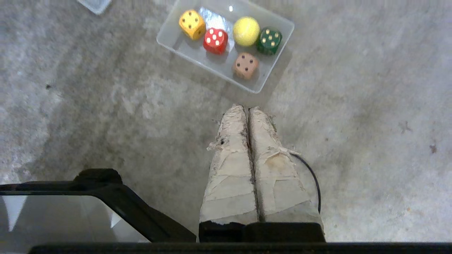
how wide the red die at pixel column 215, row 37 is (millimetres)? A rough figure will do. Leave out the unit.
54
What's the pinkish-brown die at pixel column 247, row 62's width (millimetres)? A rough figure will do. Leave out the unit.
49
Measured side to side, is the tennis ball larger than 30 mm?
Yes
